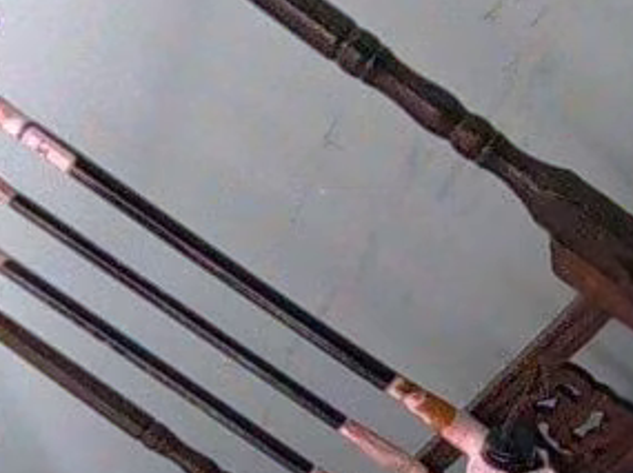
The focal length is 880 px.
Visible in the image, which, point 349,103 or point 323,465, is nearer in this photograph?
point 349,103

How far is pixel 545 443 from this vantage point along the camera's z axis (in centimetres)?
31.1

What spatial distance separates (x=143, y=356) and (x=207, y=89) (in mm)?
143

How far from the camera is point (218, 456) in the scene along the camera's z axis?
69.6 centimetres

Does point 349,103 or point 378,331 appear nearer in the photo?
point 349,103

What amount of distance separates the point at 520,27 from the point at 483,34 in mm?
17

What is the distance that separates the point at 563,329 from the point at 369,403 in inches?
11.40

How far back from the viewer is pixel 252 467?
677 millimetres

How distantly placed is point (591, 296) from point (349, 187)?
206mm

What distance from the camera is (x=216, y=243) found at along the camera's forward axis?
20.51 inches

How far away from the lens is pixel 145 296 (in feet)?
1.154

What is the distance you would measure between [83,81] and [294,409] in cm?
24.9

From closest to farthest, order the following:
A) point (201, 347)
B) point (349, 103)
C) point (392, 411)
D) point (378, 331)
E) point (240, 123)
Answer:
point (349, 103), point (240, 123), point (378, 331), point (392, 411), point (201, 347)

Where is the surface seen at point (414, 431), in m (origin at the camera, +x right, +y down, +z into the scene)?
(0.062, 0.124, 0.546)

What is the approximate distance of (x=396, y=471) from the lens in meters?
0.339

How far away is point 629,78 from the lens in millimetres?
334

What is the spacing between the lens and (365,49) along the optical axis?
0.249m

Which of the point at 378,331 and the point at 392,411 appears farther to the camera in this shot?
the point at 392,411

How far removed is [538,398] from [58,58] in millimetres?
316

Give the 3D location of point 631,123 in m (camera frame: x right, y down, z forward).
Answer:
(0.129, -0.047, 0.345)

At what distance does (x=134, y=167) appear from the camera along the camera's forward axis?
20.14 inches

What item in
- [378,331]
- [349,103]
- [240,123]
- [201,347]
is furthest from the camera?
[201,347]

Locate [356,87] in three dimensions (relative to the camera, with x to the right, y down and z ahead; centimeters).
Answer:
(1.9, -6.7, 40.5)
